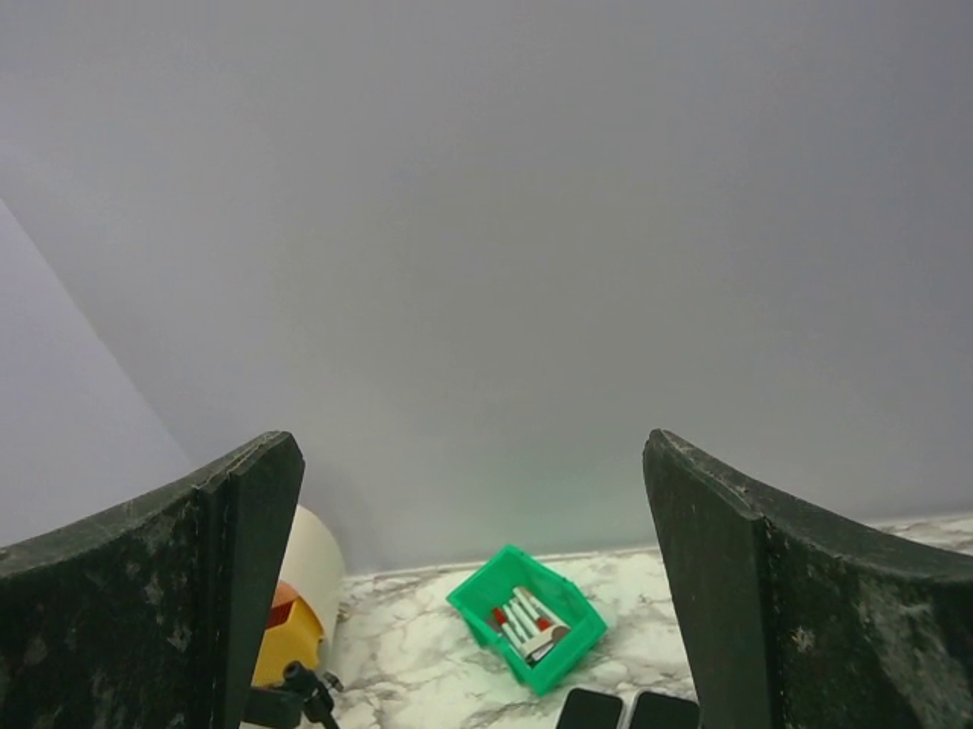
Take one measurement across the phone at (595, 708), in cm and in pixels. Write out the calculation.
True size ≈ 7.0 cm
Edge pixels: (563, 708), (624, 708)
Size in pixels = 624 − 563 = 61 px
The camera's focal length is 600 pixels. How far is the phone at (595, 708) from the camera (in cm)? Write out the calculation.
Distance = focal length × true size ÷ size in pixels = 600 × 7.0 ÷ 61 = 68.9 cm
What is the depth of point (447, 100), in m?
0.639
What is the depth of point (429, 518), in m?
0.959
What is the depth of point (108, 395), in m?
0.915
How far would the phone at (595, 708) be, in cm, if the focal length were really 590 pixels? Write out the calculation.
Distance = focal length × true size ÷ size in pixels = 590 × 7.0 ÷ 61 = 67.7 cm
